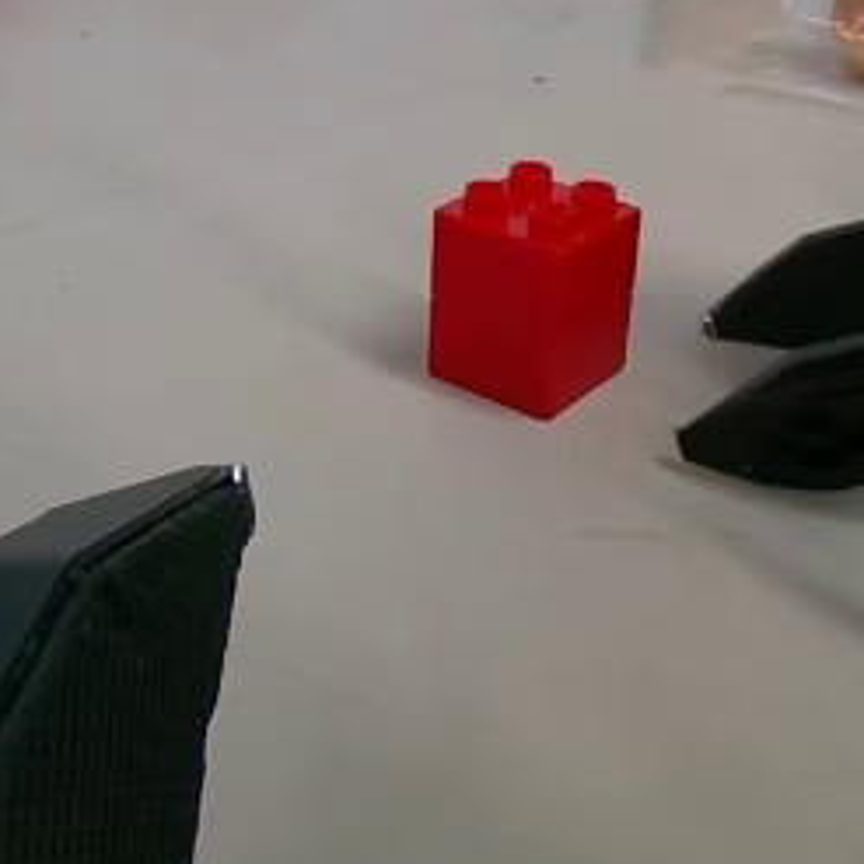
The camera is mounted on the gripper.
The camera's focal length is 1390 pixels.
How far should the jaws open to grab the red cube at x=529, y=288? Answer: My estimate is 1.6 in.
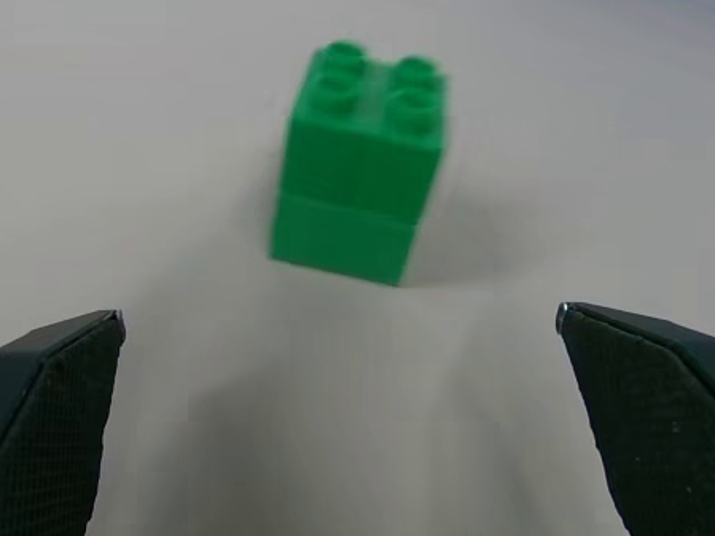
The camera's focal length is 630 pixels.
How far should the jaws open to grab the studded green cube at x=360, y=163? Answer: My estimate is 1.2 in.
